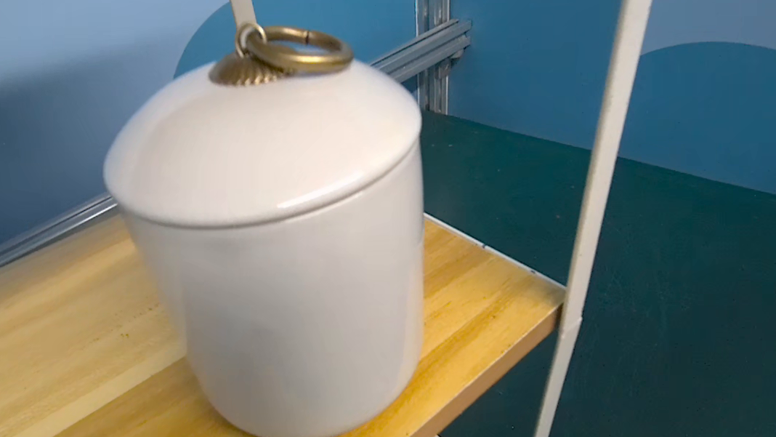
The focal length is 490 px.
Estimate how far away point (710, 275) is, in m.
0.38
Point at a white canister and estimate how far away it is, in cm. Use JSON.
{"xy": [262, 182], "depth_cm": 9.0}
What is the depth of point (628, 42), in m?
0.12
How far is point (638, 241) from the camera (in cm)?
41.5
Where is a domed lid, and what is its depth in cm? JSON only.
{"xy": [224, 154], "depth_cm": 9.3}
